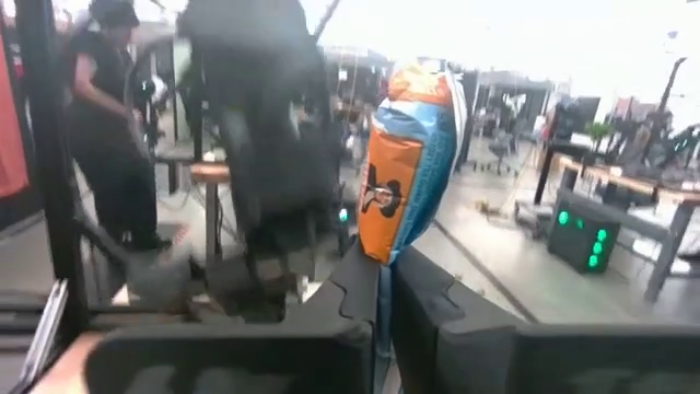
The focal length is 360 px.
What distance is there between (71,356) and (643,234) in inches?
145.88

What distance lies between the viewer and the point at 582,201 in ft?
11.157

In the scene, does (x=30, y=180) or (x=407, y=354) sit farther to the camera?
(x=30, y=180)

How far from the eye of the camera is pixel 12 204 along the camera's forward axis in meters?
2.726

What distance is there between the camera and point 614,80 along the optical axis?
3.845 meters

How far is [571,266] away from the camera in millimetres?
3275

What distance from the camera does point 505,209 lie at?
15.117 ft

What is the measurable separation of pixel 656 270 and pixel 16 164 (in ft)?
16.676

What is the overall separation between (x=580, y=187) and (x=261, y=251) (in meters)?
4.175

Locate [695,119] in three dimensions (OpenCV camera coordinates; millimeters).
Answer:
(3001, -650, 3044)

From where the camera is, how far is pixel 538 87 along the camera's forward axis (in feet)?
14.593

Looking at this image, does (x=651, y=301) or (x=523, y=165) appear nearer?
(x=651, y=301)

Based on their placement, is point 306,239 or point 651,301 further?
point 651,301

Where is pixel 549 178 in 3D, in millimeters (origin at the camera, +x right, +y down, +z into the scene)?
(2492, -198, 4381)

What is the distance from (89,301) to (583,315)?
2.877 metres

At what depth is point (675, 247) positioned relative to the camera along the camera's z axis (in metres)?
2.708

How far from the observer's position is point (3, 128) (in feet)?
8.267

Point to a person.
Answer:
(109, 120)
